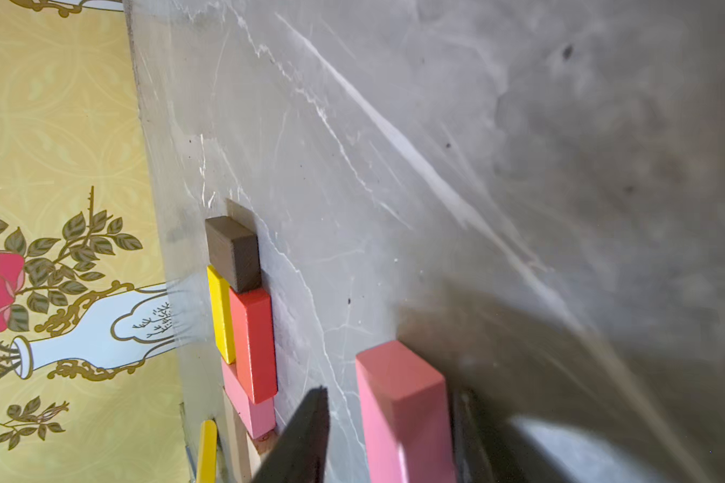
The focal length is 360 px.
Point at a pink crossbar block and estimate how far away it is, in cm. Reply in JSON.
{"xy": [403, 395], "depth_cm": 8.6}
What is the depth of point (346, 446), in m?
0.147
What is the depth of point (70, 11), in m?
0.527
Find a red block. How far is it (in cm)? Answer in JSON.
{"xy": [249, 305], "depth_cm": 18.5}
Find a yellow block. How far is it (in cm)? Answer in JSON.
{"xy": [216, 283], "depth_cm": 21.0}
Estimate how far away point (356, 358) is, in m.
0.103
